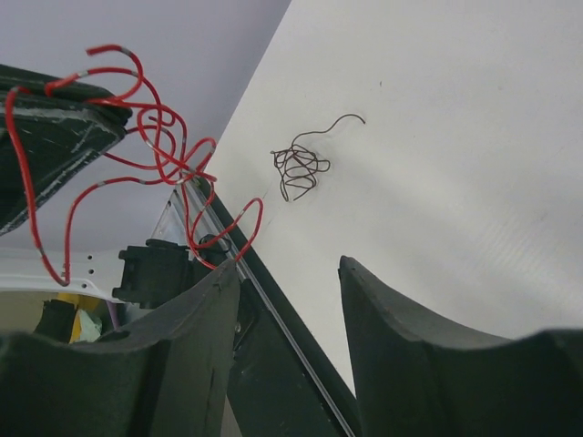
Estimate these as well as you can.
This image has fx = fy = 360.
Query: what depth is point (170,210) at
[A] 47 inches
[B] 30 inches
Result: B
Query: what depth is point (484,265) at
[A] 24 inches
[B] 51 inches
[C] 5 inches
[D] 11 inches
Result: D
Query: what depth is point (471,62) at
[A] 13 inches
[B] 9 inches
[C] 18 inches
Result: A
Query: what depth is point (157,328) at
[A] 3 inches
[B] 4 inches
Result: A
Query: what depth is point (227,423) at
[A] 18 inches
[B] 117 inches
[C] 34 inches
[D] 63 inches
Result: A
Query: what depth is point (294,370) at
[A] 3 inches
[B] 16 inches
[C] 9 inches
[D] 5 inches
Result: B
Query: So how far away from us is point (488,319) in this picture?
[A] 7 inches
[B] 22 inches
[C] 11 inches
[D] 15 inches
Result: C
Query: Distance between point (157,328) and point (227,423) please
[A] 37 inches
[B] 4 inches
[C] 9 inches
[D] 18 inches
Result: D
